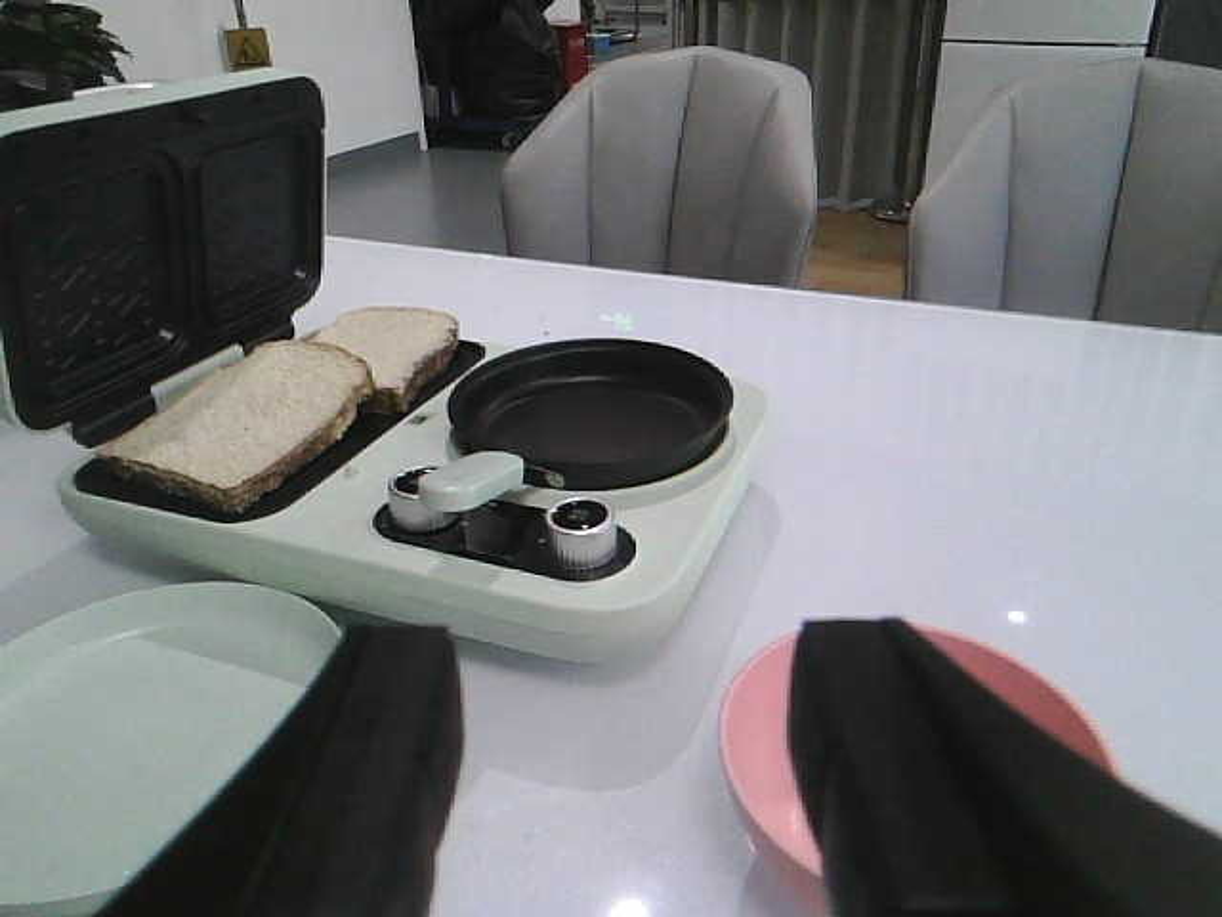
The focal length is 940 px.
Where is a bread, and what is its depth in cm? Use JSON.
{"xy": [260, 415], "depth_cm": 52.6}
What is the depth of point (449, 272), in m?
1.001
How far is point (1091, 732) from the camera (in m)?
0.329
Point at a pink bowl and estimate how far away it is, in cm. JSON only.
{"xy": [753, 707], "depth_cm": 35.8}
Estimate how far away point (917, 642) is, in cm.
10.0
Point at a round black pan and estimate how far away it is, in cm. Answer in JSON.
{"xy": [604, 411], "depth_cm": 57.2}
